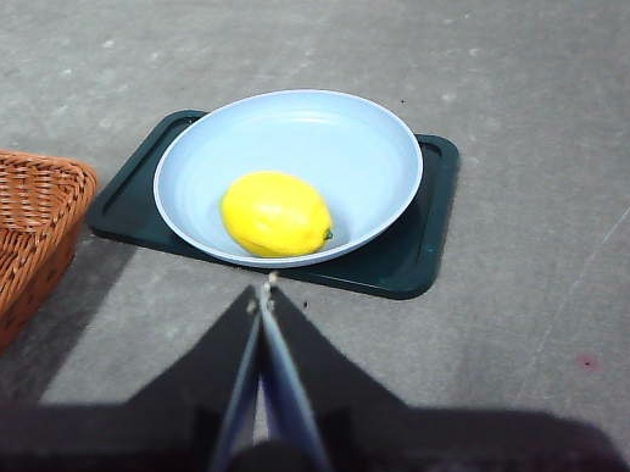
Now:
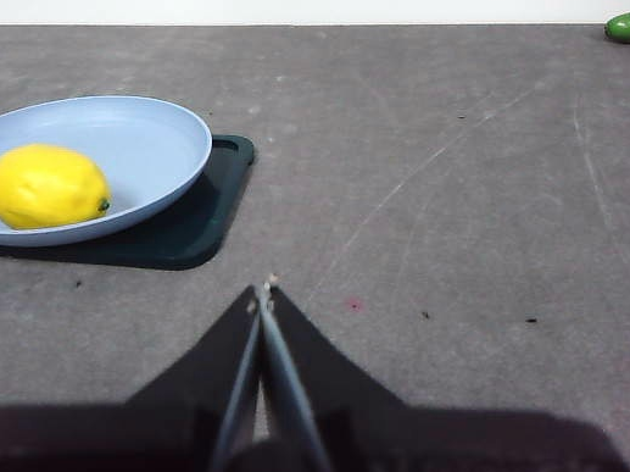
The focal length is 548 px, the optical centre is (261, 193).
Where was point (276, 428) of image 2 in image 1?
on the gripper
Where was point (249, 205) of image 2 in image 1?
[459, 225]
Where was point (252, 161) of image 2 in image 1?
[456, 168]
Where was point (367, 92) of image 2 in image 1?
[579, 74]
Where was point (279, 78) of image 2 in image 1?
[473, 52]
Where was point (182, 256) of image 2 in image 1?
[401, 288]
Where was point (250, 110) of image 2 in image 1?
[445, 97]
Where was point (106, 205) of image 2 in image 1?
[330, 235]
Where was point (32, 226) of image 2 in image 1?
[266, 254]
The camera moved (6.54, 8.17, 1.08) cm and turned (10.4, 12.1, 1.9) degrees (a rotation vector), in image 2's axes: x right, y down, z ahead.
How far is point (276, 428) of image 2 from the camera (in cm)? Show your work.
Same point in image 1: it moves with the camera, so can't triangulate
Depth by eye ≈ 10.8 cm
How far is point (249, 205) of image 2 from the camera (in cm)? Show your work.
Same point in image 1: (459, 225)
Lens distortion: small
Corrected for the turn = (459, 225) rotated by (-10.4, -12.1, -1.9) degrees = (341, 318)
Parallax in y = 318 - 205 = 113 px
Pixels from centre = 318 - 193 = 125 px
Depth = (focal length * move down - pixels from centre * move ahead) / parallax = (548 * 8.17 - 125 * 1.08) / 113 = (4477.16 - 135) / 113 = 4342.16 / 113 = 38.4 cm
